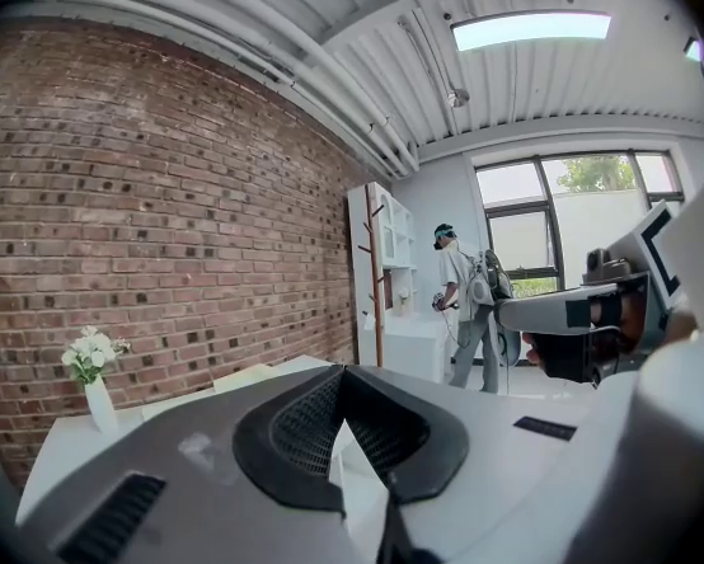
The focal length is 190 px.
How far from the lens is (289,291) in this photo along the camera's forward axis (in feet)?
3.437

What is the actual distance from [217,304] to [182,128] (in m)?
0.828

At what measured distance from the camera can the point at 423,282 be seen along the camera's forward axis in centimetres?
234.1

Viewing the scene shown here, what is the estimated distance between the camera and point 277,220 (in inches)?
39.11

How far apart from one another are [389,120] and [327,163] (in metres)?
1.051

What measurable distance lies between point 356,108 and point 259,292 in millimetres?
1639

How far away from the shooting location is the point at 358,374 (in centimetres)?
9.7

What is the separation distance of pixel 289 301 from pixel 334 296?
0.414m

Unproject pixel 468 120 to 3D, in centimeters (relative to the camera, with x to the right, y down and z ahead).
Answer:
(140.0, -186.6, 163.5)

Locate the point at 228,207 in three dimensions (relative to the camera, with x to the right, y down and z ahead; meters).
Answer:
(-0.576, -0.345, 0.754)

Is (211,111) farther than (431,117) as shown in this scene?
No

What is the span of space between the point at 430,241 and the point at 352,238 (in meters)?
1.275

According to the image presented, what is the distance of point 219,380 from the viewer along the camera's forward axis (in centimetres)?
61.4

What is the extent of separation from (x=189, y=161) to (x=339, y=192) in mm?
1131

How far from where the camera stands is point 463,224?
2085 millimetres

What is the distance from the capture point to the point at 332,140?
1453 mm

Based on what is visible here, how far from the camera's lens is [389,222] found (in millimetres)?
1525

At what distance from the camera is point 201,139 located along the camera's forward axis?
0.602m

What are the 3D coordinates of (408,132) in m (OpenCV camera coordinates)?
(0.719, -1.810, 1.930)

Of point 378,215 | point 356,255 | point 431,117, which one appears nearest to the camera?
point 378,215

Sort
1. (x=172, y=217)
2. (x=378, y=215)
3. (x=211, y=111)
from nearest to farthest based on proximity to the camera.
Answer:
(x=172, y=217)
(x=211, y=111)
(x=378, y=215)

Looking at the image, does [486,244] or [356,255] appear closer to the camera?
[356,255]

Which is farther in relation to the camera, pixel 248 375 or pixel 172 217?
pixel 248 375
